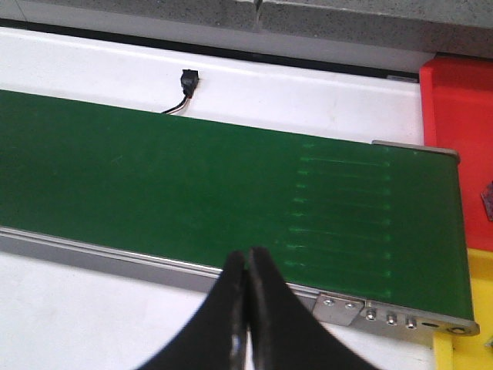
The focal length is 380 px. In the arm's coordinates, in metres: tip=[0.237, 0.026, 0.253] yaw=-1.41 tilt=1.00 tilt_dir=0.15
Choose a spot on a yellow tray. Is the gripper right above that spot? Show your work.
Yellow tray: at (456, 352)
Going straight down, the gripper lands: below the picture
Error right in the picture ≈ 0.173 m
Error up in the picture ≈ 0.028 m
Picture right, in the arm's axes = (cos(yaw), sin(yaw)) = (cos(-1.41), sin(-1.41)) = (0.160, -0.987)
Picture up, in the arm's axes = (-sin(yaw), cos(yaw)) = (0.987, 0.160)
Move = error right · picture right + error up · picture up = 0.173 · (0.160, -0.987) + 0.028 · (0.987, 0.160) = (0.055, -0.166) m
Goal = tip + move = (0.237, 0.026) + (0.055, -0.166) = (0.292, -0.140) m
Distance to move = √(0.055² + (-0.166)²) = 0.175 m
Lined up (within 0.02 m)? 0.175 ≥ 0.02, so no
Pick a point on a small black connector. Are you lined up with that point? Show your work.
Small black connector: at (189, 80)
Going straight down, the gripper lands: below the picture
Error right in the picture ≈ -0.074 m
Error up in the picture ≈ 0.352 m
Picture right, in the arm's axes = (cos(yaw), sin(yaw)) = (cos(-1.41), sin(-1.41)) = (0.160, -0.987)
Picture up, in the arm's axes = (-sin(yaw), cos(yaw)) = (0.987, 0.160)
Move = error right · picture right + error up · picture up = -0.074 · (0.160, -0.987) + 0.352 · (0.987, 0.160) = (0.336, 0.129) m
Goal = tip + move = (0.237, 0.026) + (0.336, 0.129) = (0.573, 0.155) m
Distance to move = √(0.336² + 0.129²) = 0.360 m
Lined up (within 0.02 m)? 0.360 ≥ 0.02, so no
